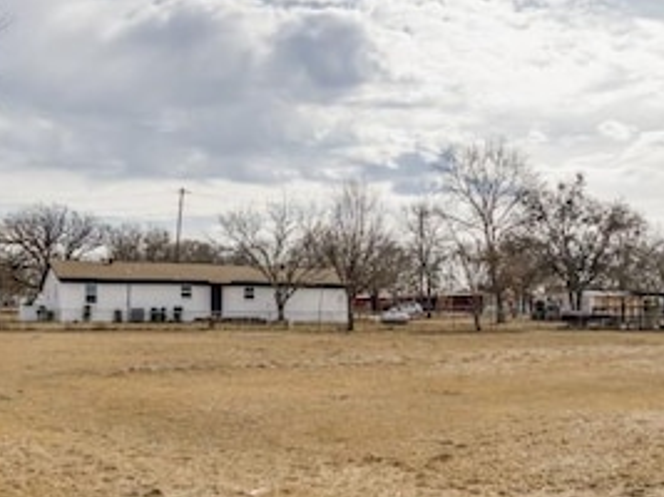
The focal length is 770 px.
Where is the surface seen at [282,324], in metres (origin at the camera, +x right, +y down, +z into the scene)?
(-3.35, 5.15, 50.72)

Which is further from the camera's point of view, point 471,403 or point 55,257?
point 55,257

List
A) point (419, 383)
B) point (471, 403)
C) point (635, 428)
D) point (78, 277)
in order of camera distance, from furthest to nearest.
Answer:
1. point (78, 277)
2. point (419, 383)
3. point (471, 403)
4. point (635, 428)

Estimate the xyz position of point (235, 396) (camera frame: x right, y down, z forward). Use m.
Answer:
(-2.16, 3.31, 16.74)

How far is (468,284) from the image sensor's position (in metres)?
73.7

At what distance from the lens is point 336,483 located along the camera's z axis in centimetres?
892

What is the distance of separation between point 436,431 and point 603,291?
5272 centimetres

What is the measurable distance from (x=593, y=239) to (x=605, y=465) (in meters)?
56.4

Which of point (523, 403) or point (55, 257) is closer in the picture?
point (523, 403)

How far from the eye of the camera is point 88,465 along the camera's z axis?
945 centimetres

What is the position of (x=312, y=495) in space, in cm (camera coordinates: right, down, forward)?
(-22, 276, 828)

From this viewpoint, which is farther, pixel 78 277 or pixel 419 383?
pixel 78 277

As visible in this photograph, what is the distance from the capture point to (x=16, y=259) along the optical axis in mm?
65203

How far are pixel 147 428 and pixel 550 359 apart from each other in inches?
758

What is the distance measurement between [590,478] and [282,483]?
369 centimetres

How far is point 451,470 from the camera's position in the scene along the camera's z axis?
9595 mm

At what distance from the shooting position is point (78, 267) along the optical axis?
51.7 meters

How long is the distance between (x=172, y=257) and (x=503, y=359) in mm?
53222

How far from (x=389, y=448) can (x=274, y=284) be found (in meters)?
43.8

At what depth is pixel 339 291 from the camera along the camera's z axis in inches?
2335

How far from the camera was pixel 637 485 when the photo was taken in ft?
29.0

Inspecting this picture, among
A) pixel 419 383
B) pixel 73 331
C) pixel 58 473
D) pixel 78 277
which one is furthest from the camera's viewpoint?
pixel 78 277

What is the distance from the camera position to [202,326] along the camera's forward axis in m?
47.1
